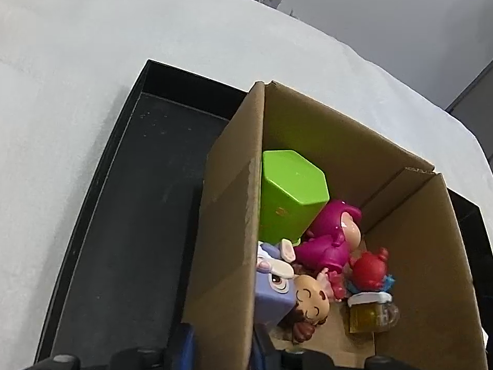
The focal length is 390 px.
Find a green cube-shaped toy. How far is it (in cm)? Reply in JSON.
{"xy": [295, 192], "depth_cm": 22.6}
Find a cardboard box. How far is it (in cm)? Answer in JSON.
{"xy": [402, 199], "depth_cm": 27.6}
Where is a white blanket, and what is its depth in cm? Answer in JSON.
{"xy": [20, 41], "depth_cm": 31.0}
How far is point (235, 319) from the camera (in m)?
0.137
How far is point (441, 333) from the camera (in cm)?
20.7
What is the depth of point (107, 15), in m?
0.386
